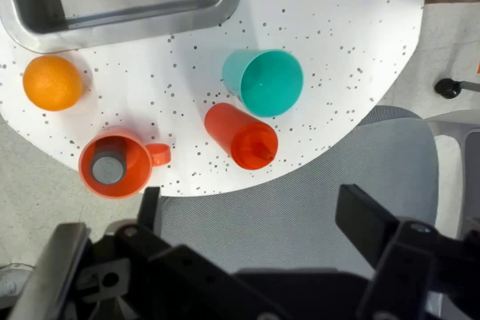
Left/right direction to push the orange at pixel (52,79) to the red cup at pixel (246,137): right.
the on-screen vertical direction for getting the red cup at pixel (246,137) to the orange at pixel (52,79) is up
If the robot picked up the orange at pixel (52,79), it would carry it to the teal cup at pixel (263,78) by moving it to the right in the frame.
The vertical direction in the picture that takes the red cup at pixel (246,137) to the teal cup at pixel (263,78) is up.
